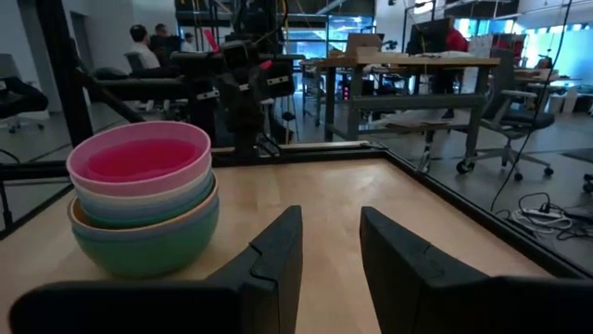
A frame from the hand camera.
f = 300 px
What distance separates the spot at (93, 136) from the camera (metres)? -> 0.365
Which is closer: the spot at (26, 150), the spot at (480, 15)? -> spot at (26, 150)
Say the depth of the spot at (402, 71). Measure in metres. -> 2.636
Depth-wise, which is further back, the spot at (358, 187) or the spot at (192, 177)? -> spot at (358, 187)
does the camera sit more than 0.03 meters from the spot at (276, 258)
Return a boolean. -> True
